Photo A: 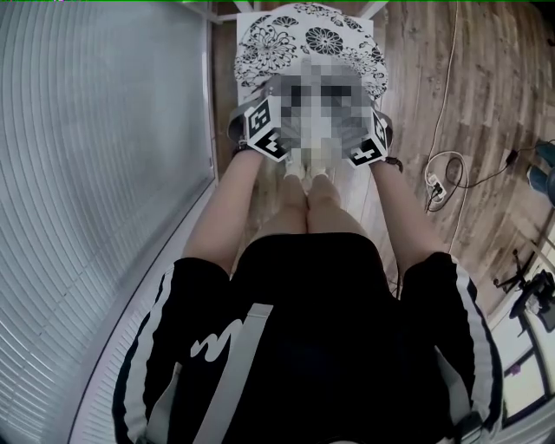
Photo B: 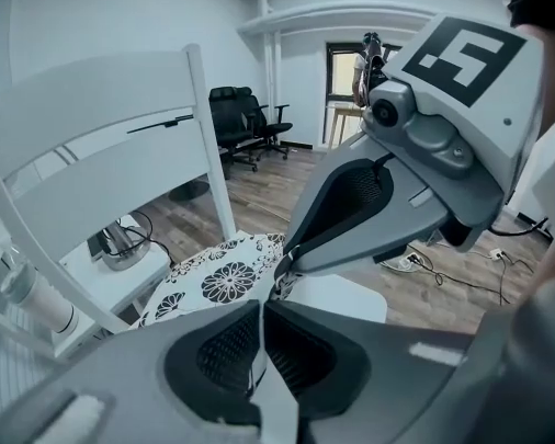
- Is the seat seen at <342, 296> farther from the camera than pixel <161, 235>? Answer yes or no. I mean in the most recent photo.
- No.
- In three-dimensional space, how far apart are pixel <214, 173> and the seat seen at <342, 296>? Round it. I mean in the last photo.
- Approximately 36 centimetres.
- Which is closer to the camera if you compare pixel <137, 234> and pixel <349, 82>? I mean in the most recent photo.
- Pixel <137, 234>.
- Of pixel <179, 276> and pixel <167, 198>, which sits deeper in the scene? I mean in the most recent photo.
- Pixel <167, 198>.
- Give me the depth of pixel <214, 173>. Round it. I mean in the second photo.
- Approximately 32 centimetres.
